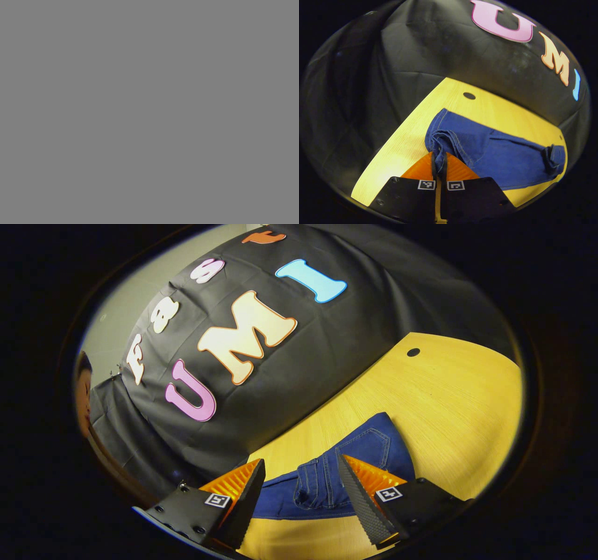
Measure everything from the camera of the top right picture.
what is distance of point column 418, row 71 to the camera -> Approximately 45.7cm.
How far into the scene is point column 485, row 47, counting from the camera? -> Approximately 31.5cm.
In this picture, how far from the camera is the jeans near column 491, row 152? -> Approximately 19.4cm.
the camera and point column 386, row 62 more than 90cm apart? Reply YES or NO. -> NO.
